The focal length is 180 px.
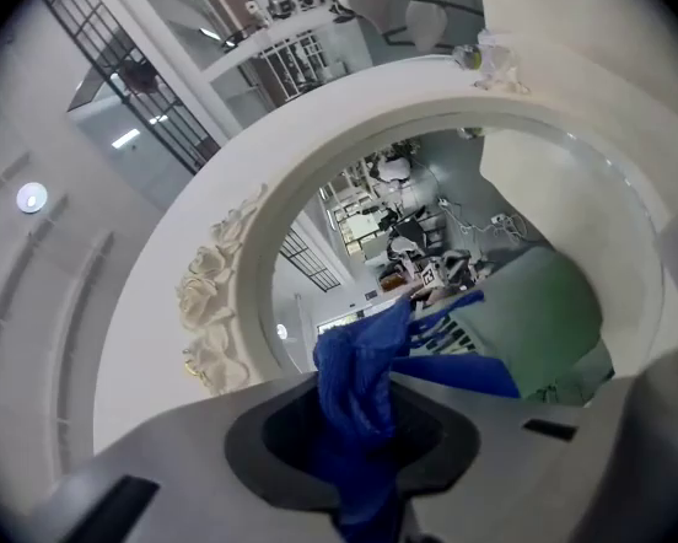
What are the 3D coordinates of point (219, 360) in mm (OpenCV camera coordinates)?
(-95, 70, 125)

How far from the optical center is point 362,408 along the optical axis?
79mm

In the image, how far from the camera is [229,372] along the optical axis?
0.12 metres

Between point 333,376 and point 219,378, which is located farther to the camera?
point 219,378

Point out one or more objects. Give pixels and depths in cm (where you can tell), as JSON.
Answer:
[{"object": "mirror", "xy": [531, 236]}, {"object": "cloth", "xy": [365, 383], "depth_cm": 8.5}]

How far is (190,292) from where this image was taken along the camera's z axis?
0.16 metres

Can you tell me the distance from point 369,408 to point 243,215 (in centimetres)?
24.8

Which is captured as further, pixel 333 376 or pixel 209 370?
pixel 209 370

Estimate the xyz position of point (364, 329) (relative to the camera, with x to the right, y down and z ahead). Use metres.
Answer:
(0.014, 0.034, 0.103)

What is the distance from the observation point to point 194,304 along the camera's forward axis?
6.01 inches

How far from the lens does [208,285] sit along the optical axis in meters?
0.17

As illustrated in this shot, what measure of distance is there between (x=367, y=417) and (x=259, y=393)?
0.05 m

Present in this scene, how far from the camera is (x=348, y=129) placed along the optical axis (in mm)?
264

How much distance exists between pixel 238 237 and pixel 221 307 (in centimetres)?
9.2

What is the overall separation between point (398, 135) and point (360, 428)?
16.40 inches

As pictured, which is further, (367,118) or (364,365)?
(367,118)

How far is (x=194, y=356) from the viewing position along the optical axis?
0.12 m

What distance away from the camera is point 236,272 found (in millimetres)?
186
